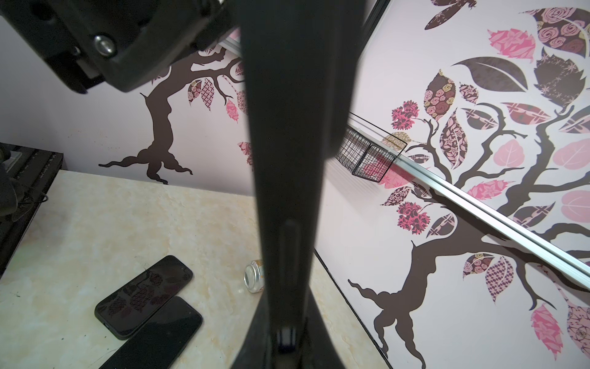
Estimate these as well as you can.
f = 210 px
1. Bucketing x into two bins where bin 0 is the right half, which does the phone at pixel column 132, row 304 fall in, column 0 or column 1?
column 1
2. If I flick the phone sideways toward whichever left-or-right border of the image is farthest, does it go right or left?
right
